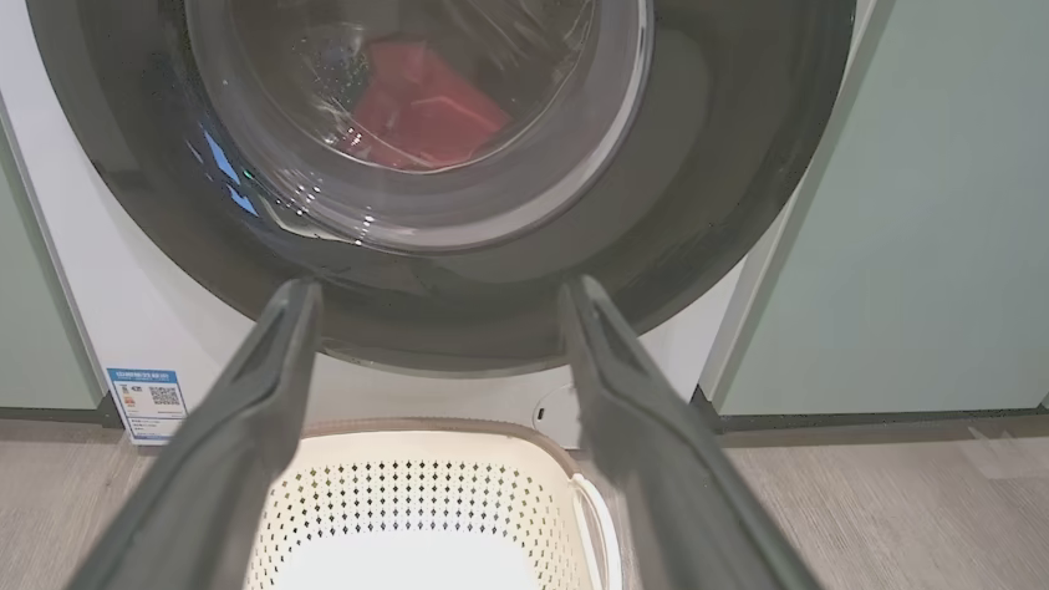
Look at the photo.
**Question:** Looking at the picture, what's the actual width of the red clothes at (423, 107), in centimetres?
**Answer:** 10 centimetres

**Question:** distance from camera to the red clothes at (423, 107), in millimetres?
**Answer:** 478 millimetres

